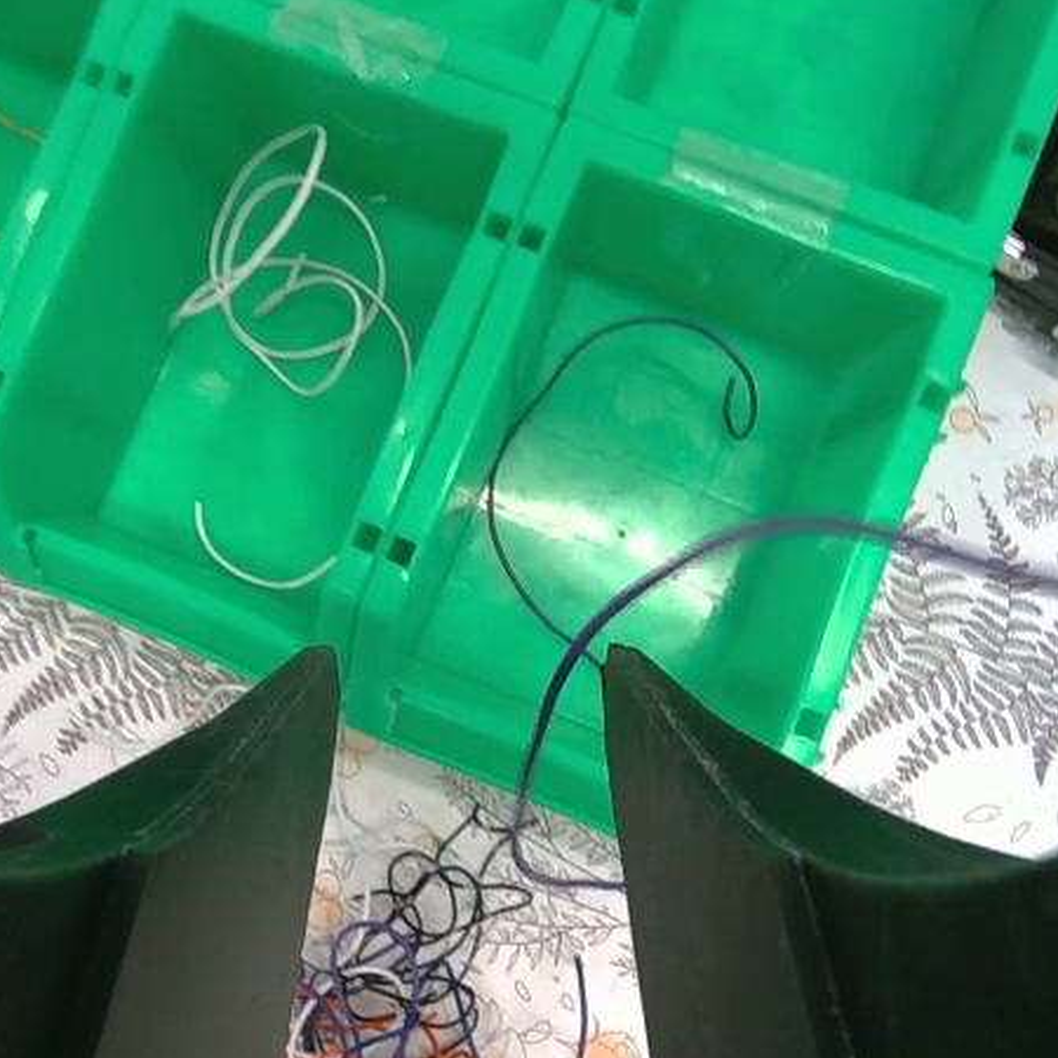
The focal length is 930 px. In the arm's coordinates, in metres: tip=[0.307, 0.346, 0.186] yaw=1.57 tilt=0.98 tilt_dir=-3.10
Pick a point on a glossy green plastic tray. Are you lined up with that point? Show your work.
Glossy green plastic tray: pixel (527, 163)
Spot straight below the gripper: (506, 657)
Gap right in the picture ≈ 0.008 m
Gap up in the picture ≈ 0.130 m
Picture right, in the arm's axes = (cos(yaw), sin(yaw)) = (cos(1.57), sin(1.57)) = (0.001, 1.000)
Picture up, in the arm's axes = (-sin(yaw), cos(yaw)) = (-1.000, 0.001)
Move = gap right · picture right + gap up · picture up = 0.008 · (0.001, 1.000) + 0.130 · (-1.000, 0.001) = (-0.130, 0.008) m
Target = tip + move = (0.307, 0.346) + (-0.130, 0.008) = (0.177, 0.354) m
Distance to move = √((-0.130)² + 0.008²) = 0.130 m
Lined up (within 0.02 m)? 0.130 ≥ 0.02, so no
